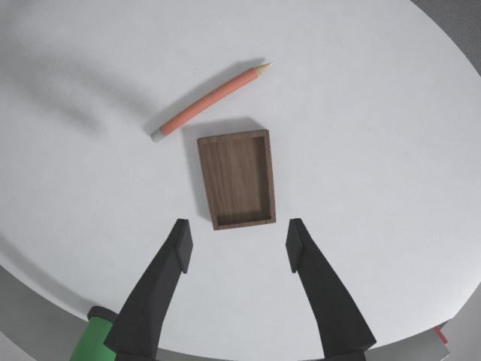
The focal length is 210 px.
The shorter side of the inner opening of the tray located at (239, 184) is 0.05 m.
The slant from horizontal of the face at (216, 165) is 0°.
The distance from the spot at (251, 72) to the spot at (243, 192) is 0.11 m.
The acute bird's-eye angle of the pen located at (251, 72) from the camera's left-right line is 32°.
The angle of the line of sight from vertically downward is 18°.
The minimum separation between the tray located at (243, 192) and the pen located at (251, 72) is 0.02 m.
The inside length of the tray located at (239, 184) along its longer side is 0.08 m.
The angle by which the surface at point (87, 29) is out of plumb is 90°.
